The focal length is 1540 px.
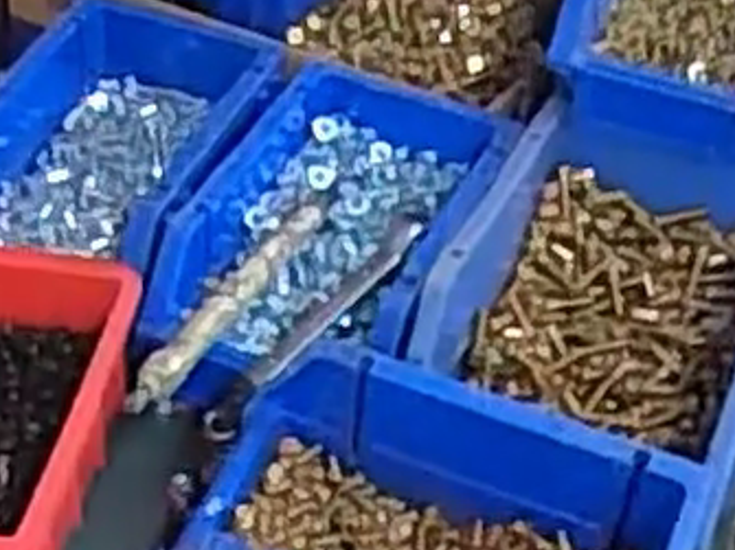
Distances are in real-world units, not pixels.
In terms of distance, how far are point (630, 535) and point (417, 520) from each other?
7.5 centimetres

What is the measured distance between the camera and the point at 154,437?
0.587 m

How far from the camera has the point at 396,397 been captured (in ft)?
1.730

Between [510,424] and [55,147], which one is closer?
[510,424]

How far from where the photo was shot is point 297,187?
0.651 metres

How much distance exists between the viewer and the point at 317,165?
0.661 m

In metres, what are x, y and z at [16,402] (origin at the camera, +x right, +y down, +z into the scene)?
(-0.133, 0.048, 0.580)

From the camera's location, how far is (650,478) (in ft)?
1.648

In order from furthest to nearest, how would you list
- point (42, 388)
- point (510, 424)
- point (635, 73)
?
point (635, 73) > point (42, 388) > point (510, 424)

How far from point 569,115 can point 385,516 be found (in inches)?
7.86

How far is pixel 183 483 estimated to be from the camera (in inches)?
22.59

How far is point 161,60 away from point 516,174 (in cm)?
18.2

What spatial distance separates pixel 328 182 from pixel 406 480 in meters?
0.160

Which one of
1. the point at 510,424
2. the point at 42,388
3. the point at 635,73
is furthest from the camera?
the point at 635,73

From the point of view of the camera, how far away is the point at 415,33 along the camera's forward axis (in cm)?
75.3

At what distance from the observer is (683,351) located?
24.32 inches

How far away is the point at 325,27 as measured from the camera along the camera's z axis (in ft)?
2.466

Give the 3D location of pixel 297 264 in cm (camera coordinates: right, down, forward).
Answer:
(-2.8, -0.4, 62.3)

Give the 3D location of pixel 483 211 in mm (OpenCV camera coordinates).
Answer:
(45, -25, 607)

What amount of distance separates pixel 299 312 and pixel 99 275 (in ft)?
0.277

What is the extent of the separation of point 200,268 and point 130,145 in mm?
105

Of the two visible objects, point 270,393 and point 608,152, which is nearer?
point 270,393

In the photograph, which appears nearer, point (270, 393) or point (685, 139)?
point (270, 393)
